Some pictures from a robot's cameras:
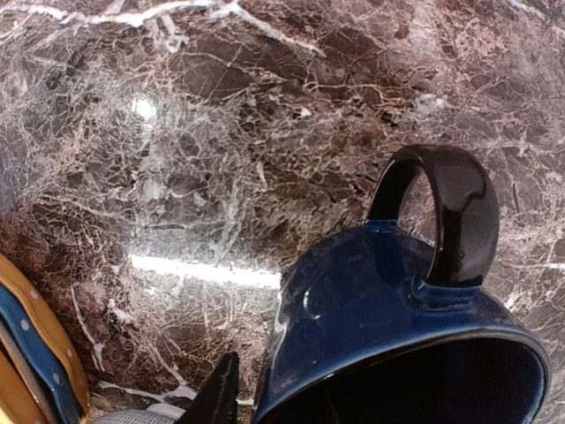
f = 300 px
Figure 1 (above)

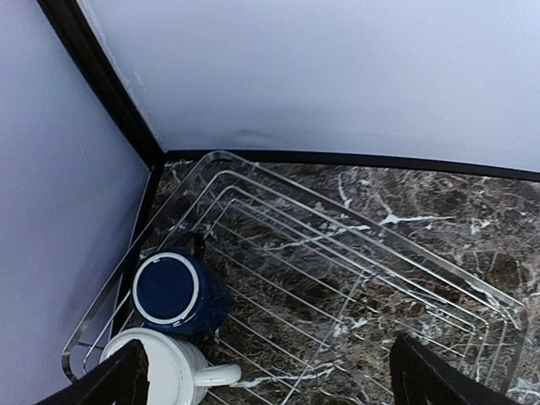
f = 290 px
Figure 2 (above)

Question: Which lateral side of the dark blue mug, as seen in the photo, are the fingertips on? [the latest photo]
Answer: right

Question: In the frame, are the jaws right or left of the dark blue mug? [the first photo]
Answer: left

